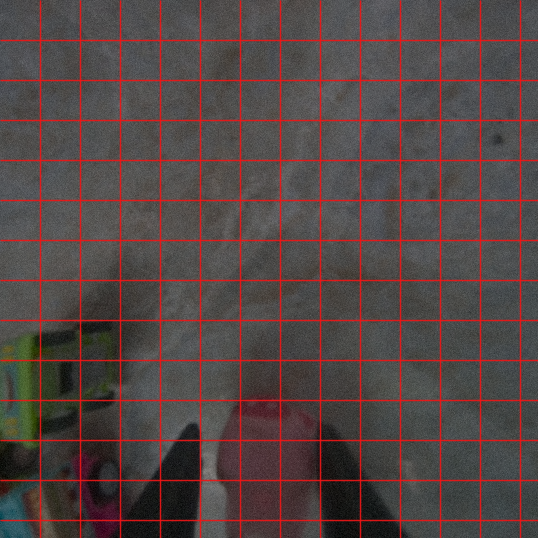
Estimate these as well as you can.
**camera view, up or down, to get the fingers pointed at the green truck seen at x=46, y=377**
In the picture, up.

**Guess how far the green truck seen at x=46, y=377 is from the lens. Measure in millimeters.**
91 mm from the camera.

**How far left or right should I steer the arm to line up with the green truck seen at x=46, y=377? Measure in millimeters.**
It's 62 mm left.

